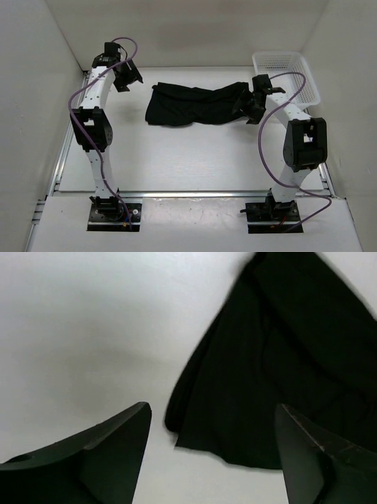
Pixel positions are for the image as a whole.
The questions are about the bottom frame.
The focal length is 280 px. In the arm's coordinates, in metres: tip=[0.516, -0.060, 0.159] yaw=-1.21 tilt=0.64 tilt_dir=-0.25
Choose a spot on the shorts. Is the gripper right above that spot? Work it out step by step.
Shorts: at (312, 369)
Going straight down, the gripper lands at: (158, 345)
Error right in the image ~ 0.187 m
Error up in the image ~ -0.046 m
Image right, in the arm's axes = (cos(yaw), sin(yaw)) = (cos(-1.21), sin(-1.21)) = (0.353, -0.936)
Image up, in the arm's axes = (-sin(yaw), cos(yaw)) = (0.936, 0.353)
Move = error right * image right + error up * image up = 0.187 * (0.353, -0.936) + (-0.046) * (0.936, 0.353) = (0.023, -0.191) m
Goal = tip + move = (0.516, -0.060) + (0.023, -0.191) = (0.539, -0.251) m
Distance to move = sqrt(0.023**2 + (-0.191)**2) = 0.192 m
Lined up (within 0.02 m)? 0.192 >= 0.02, so no
